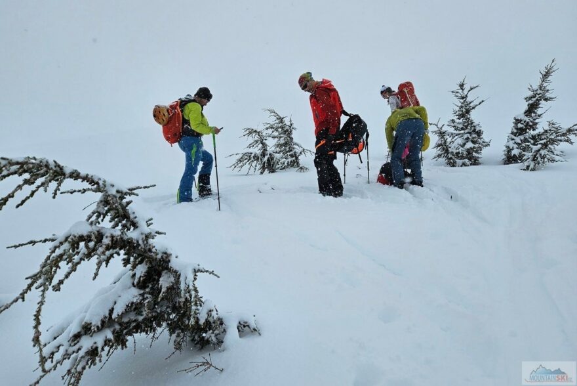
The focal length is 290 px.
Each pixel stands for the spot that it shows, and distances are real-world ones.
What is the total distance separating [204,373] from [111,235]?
3.28ft

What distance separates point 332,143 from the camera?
5926 millimetres

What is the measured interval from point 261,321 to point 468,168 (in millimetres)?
7794

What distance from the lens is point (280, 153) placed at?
11.0 meters

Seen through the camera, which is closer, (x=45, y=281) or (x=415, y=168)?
(x=45, y=281)

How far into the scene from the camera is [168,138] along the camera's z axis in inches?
231

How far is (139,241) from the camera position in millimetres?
1585

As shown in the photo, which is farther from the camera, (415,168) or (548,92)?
(548,92)

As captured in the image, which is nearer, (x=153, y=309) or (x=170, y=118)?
(x=153, y=309)

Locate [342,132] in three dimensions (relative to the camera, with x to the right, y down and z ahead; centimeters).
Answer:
(113, -127, 605)

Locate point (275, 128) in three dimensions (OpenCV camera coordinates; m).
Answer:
(-0.48, -2.41, 10.88)

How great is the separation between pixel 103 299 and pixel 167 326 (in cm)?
40

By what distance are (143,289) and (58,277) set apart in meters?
2.71

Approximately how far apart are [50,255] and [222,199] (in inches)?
184

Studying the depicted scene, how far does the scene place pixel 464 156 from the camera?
9656mm

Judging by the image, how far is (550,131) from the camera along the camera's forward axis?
8.00 metres

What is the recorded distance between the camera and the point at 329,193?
5863 millimetres

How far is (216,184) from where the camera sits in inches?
316

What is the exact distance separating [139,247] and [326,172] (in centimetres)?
459

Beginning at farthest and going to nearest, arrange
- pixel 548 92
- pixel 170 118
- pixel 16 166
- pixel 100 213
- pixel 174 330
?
pixel 548 92
pixel 170 118
pixel 174 330
pixel 100 213
pixel 16 166

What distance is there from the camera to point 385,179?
684 cm

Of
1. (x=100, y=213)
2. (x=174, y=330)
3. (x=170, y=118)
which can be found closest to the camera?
(x=100, y=213)

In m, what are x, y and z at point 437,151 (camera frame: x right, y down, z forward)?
(5.37, -1.50, 10.39)
